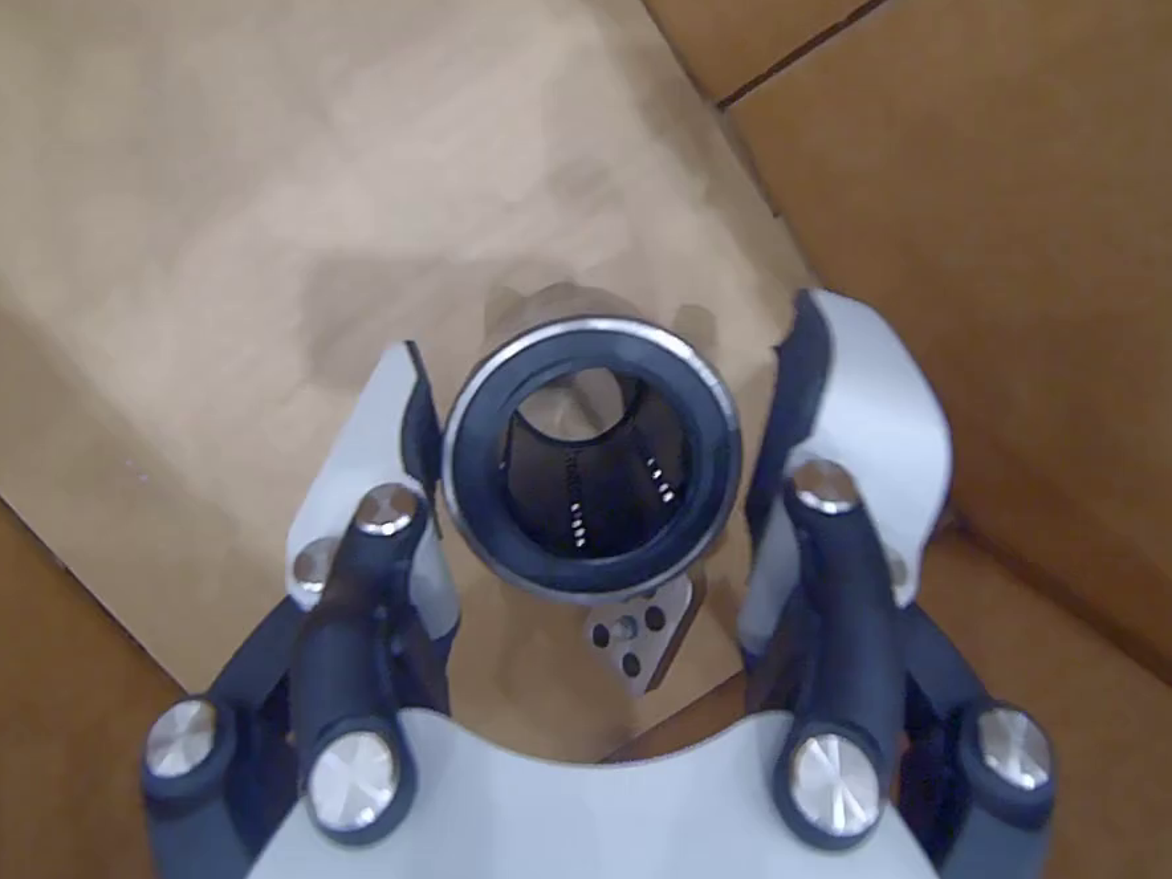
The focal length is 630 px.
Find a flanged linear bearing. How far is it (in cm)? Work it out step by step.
Location: (508, 545)
Opposite edges: (442, 472), (741, 448)
Size in the image = √((741 - 442)² + (472 - 448)²) = 300 px
Real size ≈ 4.9 cm
Depth = focal length × real size / size in the image = 630 × 4.9 / 300 = 10.3 cm
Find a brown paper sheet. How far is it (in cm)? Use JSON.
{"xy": [194, 70], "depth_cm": 14.6}
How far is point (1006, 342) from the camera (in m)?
0.111
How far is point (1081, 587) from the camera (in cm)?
14.0
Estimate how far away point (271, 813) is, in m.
0.068
